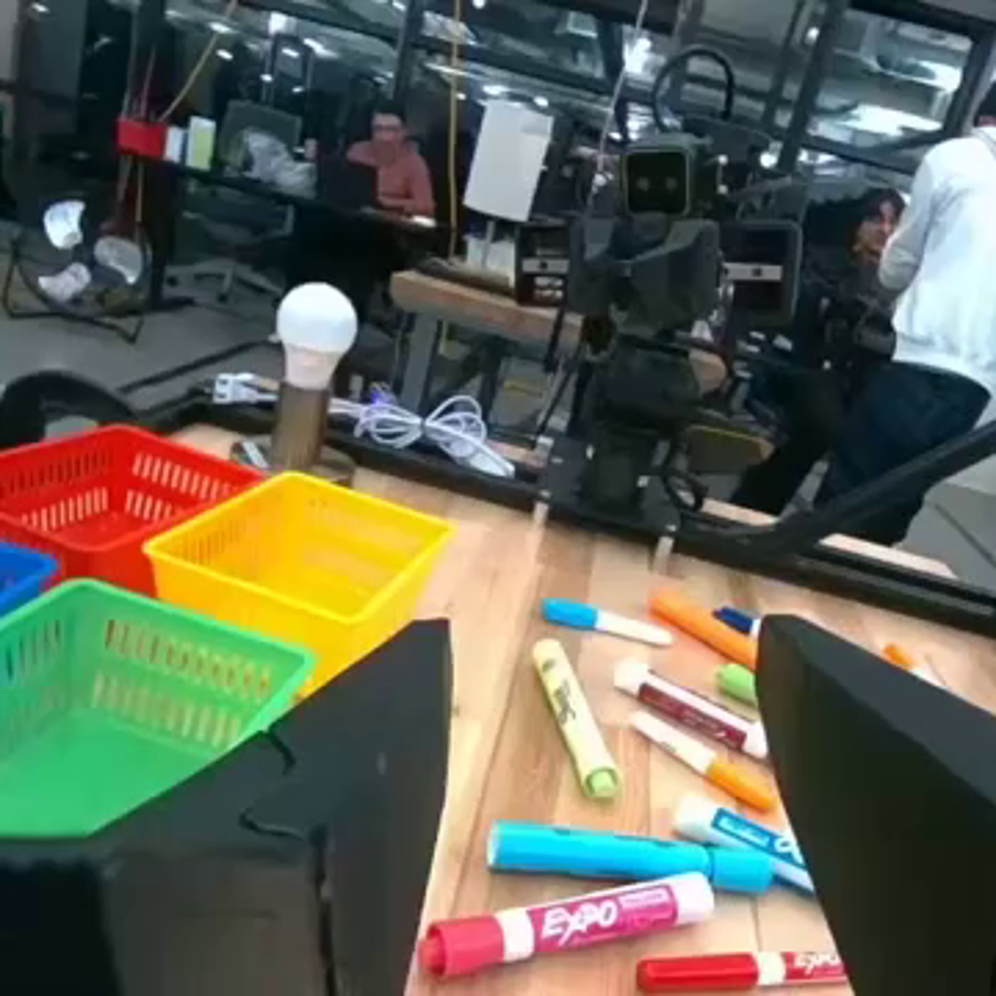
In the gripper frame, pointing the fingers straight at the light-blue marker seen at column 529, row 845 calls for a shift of 1.1 cm to the left and 19.4 cm down.
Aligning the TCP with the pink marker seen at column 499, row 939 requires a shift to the left.
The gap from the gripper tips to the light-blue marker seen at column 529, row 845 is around 27.4 cm.
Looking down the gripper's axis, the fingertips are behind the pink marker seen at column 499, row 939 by 14.3 cm.
